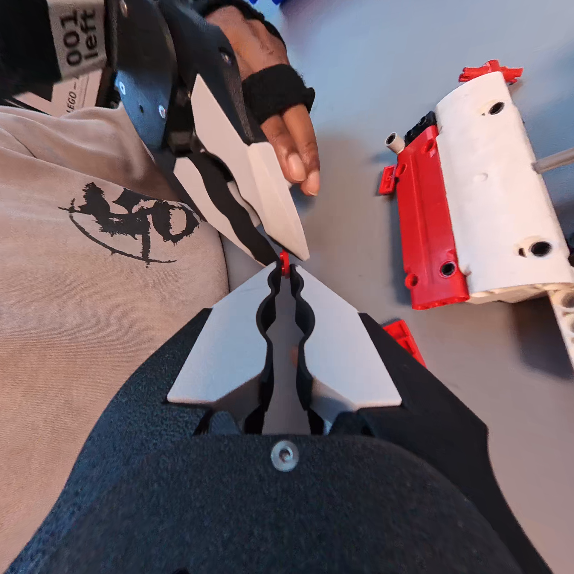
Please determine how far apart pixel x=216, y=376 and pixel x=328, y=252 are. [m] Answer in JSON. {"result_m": 0.120}
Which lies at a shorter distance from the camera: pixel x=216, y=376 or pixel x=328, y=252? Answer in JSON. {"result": "pixel x=216, y=376"}
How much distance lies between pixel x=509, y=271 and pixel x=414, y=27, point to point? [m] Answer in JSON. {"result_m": 0.178}
